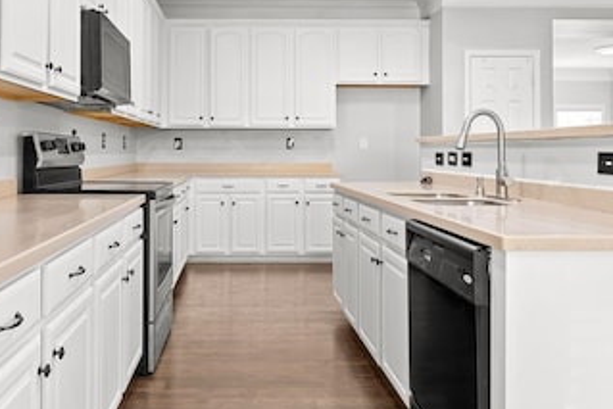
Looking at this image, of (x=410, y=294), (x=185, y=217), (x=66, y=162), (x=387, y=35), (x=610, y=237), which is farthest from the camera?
(x=387, y=35)

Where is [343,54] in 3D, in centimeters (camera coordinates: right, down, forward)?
(35, -151, 597)

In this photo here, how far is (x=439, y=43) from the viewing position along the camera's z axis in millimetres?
5912

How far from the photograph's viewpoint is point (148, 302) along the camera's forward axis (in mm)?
2918

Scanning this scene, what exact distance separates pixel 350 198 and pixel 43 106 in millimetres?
1789

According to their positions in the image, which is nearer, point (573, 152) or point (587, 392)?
point (587, 392)

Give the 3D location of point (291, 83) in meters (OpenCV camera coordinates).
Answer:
(-0.17, -1.22, 5.94)

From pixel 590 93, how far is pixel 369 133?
6.72 meters

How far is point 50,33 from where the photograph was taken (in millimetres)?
2221

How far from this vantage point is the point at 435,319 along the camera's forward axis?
2044 mm

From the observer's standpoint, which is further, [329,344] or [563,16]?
[563,16]

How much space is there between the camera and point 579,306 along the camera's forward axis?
62.3 inches

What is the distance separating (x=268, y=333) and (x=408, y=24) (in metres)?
3.76

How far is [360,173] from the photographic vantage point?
21.7 ft

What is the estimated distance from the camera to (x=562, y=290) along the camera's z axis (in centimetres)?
157

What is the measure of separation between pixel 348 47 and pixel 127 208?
4092mm

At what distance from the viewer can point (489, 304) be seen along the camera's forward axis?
163 centimetres

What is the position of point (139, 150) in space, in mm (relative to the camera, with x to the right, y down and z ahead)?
(-1739, -564, 6091)

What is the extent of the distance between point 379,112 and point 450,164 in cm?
294

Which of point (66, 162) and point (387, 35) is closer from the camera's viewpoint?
point (66, 162)

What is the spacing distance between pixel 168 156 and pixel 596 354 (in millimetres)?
5095

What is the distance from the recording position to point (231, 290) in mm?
4748

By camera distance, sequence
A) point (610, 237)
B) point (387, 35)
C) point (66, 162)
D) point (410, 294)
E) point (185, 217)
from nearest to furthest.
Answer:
point (610, 237) → point (410, 294) → point (66, 162) → point (185, 217) → point (387, 35)
